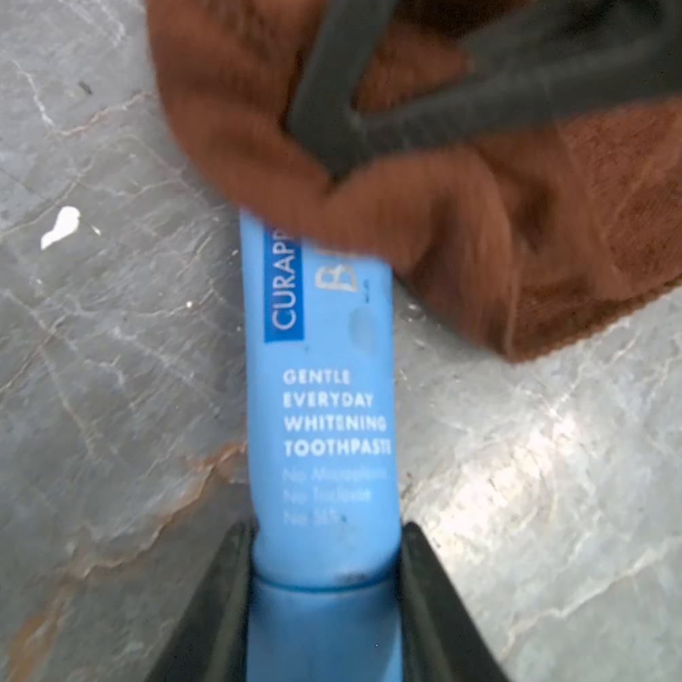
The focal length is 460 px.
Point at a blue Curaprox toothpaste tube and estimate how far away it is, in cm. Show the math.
Position in the image: (319, 310)
Opposite edges: (249, 452), (395, 450)
Size in pixels = sqrt((395 - 249)**2 + (452 - 450)**2) = 146 px
Physical size ~ 2.8 cm
Distance from the camera = focal length * physical size / size in pixels = 460 * 2.8 / 146 = 8.8 cm
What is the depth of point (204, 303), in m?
0.11
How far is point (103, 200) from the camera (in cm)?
11.5
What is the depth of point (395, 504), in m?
0.09
